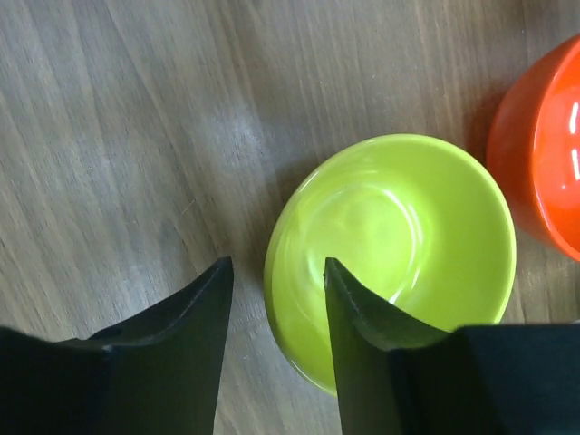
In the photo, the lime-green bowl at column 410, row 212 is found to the right of the gripper.
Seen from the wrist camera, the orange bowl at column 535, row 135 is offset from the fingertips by 0.10 meters right.
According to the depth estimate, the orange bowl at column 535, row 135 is 0.14 meters from the camera.
